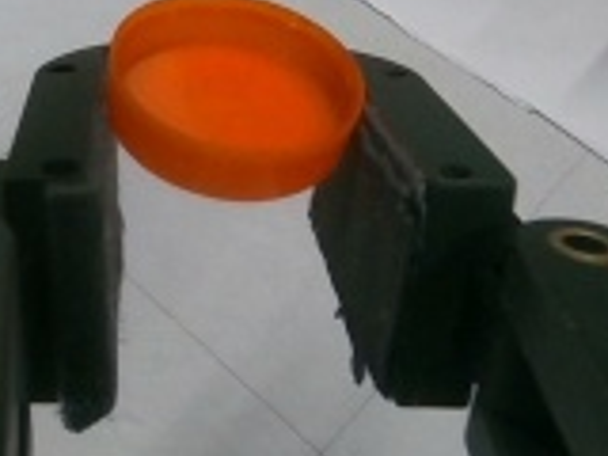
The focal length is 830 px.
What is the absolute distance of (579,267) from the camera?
7.1 cm

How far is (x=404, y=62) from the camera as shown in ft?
0.681

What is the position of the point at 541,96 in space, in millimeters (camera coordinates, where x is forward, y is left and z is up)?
(208, -55, 32)

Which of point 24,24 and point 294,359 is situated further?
point 24,24

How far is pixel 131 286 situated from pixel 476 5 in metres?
0.121

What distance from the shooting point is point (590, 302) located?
6.6cm

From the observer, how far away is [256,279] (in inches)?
6.56

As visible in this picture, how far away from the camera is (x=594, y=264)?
7.2cm

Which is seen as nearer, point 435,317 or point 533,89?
point 435,317

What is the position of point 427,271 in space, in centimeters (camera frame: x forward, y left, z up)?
(7.8, -1.1, -0.4)

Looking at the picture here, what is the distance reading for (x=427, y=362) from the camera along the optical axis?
0.084 m

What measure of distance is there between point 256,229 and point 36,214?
0.102 metres

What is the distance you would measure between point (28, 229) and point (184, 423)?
3.25 inches

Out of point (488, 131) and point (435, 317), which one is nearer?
point (435, 317)

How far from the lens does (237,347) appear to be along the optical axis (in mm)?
158

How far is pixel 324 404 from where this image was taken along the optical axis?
0.508 feet
